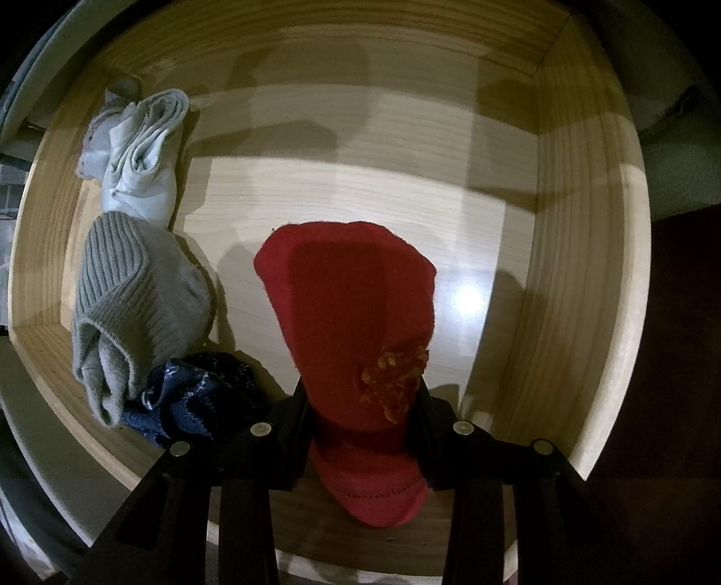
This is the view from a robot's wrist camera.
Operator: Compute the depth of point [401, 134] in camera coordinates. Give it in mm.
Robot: 134
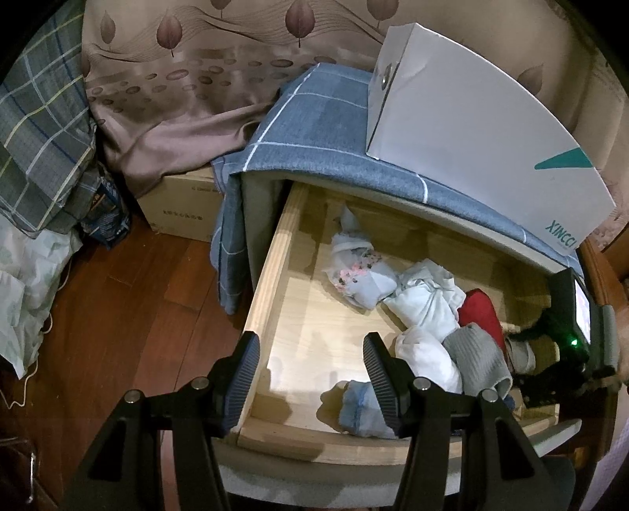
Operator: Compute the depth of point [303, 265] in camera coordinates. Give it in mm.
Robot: 274
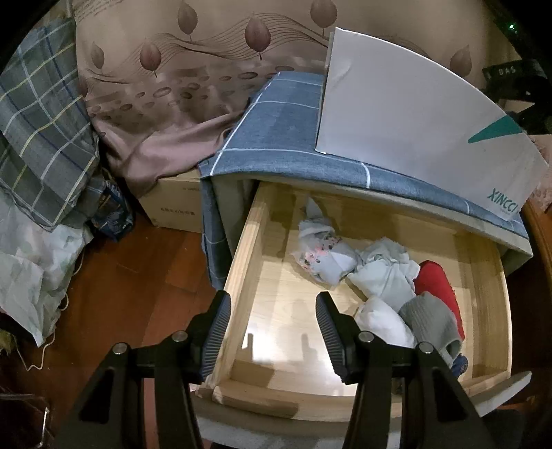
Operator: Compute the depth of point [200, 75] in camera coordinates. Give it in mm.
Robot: 368
